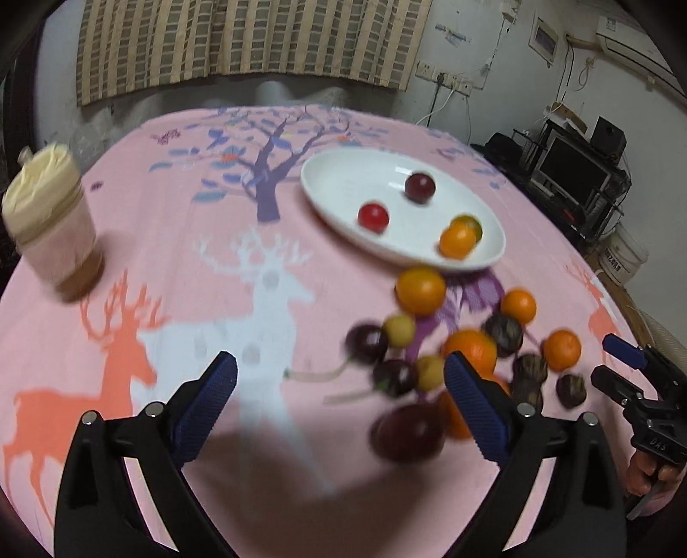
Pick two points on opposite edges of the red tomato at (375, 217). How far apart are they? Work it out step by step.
Real size ~ 3.1 cm
Edges: (359, 209), (388, 224)
Apparent size = sqrt((388 - 359)**2 + (224 - 209)**2) = 33 px
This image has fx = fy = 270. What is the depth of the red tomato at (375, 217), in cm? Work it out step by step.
Depth = focal length * real size / apparent size = 270 * 3.1 / 33 = 25.4 cm
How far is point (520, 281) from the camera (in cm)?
27.3
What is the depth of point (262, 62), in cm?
67.1
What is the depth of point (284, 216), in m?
0.260
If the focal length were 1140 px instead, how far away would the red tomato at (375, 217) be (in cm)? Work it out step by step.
Depth = focal length * real size / apparent size = 1140 * 3.1 / 33 = 107.1 cm
